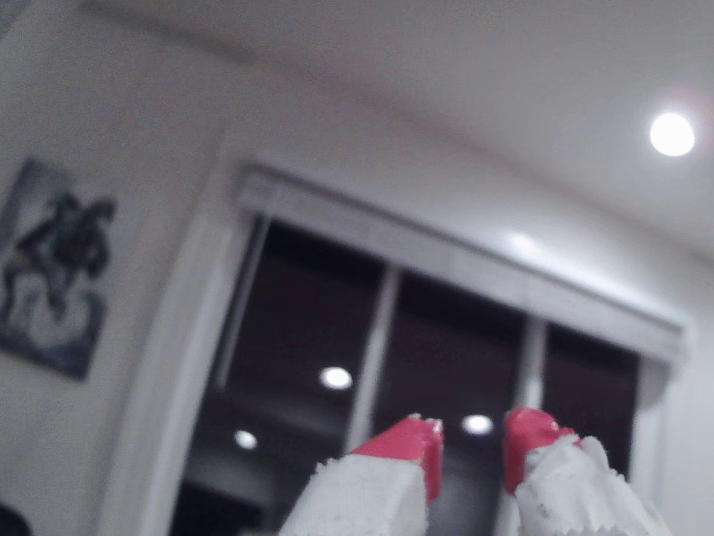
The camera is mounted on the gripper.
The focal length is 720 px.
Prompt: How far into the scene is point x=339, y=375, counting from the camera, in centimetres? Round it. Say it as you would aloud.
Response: one hundred forty-eight centimetres

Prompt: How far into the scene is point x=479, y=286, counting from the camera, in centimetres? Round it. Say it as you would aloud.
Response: one hundred sixty-one centimetres

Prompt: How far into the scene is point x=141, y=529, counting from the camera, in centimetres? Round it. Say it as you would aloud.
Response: one hundred twenty-one centimetres

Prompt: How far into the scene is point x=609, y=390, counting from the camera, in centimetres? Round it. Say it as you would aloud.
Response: one hundred sixty-four centimetres

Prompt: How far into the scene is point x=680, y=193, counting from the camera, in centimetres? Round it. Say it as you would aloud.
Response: one hundred seventy-four centimetres

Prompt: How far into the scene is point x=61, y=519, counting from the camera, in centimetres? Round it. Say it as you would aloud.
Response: one hundred seventeen centimetres

